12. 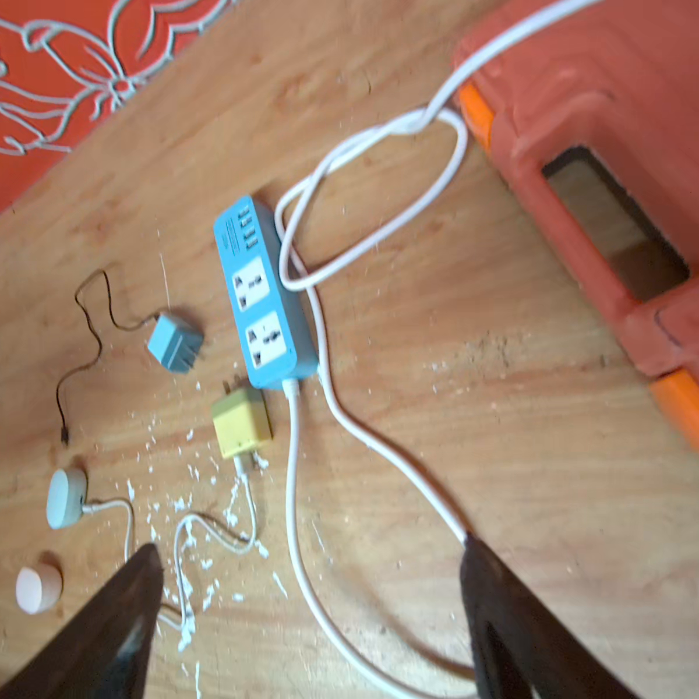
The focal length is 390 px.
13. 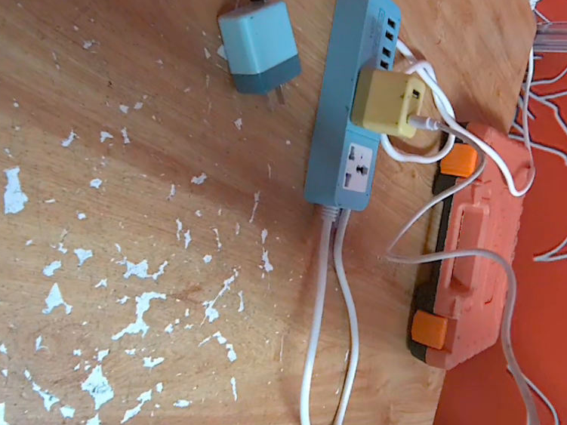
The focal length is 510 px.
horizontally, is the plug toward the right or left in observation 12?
left
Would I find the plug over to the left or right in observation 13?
right
